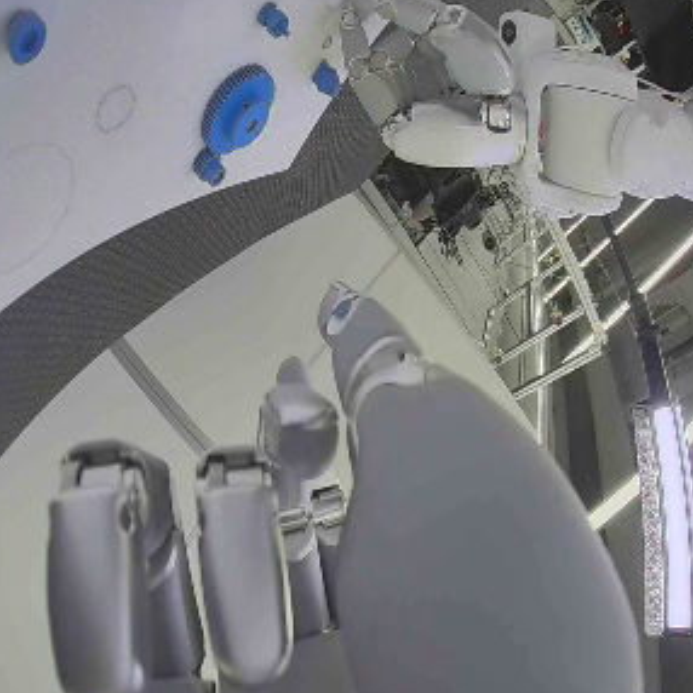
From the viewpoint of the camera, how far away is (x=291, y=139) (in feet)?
1.167

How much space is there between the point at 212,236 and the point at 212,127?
183 millimetres

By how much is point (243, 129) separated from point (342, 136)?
278mm

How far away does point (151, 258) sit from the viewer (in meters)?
0.299

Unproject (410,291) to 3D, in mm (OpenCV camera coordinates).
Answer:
(279, -197, 1436)

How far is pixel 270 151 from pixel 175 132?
0.493 feet

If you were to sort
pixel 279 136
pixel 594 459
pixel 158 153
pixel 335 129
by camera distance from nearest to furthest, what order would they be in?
pixel 158 153, pixel 279 136, pixel 335 129, pixel 594 459

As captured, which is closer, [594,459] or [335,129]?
[335,129]

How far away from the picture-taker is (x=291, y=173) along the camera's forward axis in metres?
0.438

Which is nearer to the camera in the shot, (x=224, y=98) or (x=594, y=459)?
(x=224, y=98)

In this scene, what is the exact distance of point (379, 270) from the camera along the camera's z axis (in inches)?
57.61

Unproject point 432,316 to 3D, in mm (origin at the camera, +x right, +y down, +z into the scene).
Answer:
(369, -111, 1395)

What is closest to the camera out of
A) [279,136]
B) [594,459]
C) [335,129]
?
[279,136]

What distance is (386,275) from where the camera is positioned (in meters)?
1.468

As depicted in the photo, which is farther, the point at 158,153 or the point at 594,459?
the point at 594,459

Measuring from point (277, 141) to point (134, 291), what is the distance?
0.631 ft

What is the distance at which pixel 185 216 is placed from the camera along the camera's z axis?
302 millimetres

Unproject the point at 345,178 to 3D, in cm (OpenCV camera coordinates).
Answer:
(-0.7, -28.0, 66.0)

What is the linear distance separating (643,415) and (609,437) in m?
2.311

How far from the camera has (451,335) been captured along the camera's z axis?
1364mm

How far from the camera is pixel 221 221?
378mm

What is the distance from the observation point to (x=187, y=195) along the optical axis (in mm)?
272

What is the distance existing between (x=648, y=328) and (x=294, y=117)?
770mm
